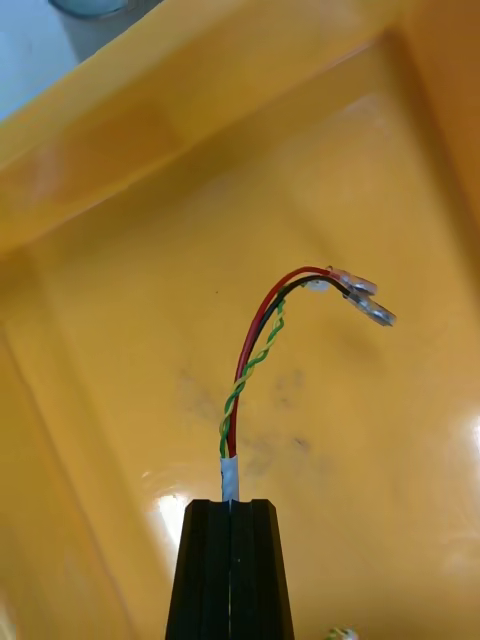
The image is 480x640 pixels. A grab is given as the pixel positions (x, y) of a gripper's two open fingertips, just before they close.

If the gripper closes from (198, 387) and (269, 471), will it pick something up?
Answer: Yes

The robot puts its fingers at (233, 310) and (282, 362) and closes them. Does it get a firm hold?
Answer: No

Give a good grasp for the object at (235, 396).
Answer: [[214, 283], [301, 389]]

